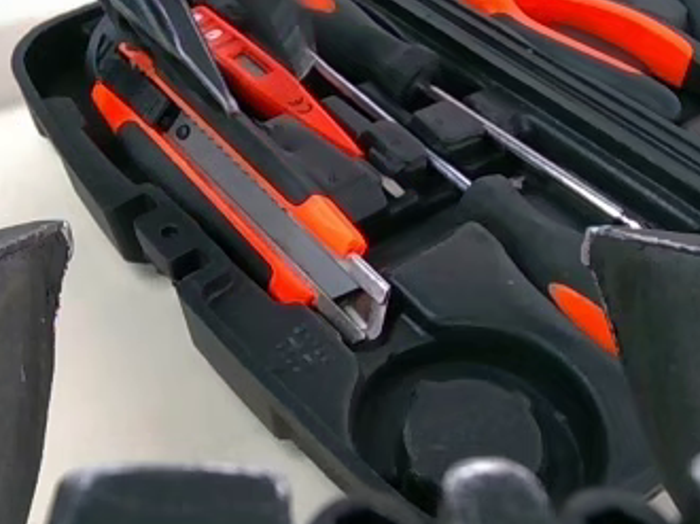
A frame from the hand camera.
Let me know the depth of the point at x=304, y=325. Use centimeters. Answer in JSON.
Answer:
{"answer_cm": 21.6}
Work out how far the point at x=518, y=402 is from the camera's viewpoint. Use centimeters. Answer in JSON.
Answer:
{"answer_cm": 20.7}
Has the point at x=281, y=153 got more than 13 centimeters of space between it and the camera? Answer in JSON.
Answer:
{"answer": true}
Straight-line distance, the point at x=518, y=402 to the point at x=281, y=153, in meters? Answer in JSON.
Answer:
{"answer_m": 0.098}
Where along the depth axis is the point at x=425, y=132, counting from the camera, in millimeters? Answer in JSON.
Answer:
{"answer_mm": 271}
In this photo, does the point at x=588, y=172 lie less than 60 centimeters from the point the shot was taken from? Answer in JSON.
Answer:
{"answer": true}
